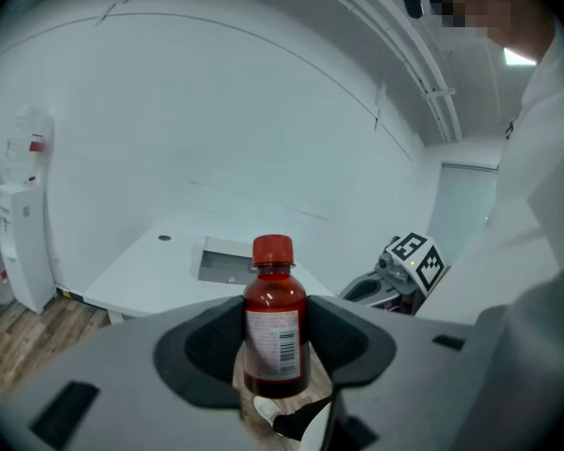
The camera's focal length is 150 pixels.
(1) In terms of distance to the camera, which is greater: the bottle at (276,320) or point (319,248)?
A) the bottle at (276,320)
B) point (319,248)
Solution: B) point (319,248)
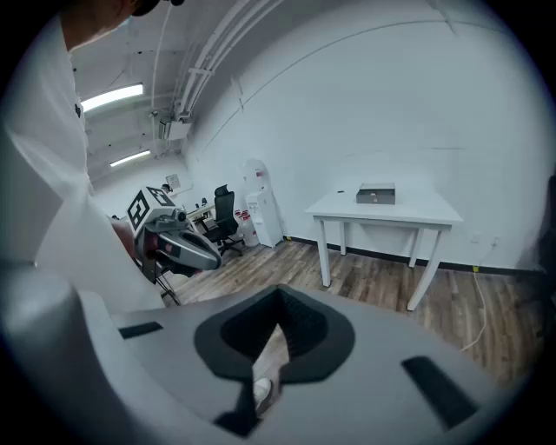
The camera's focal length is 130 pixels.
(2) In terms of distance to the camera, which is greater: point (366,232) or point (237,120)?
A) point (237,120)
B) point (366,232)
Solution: A) point (237,120)
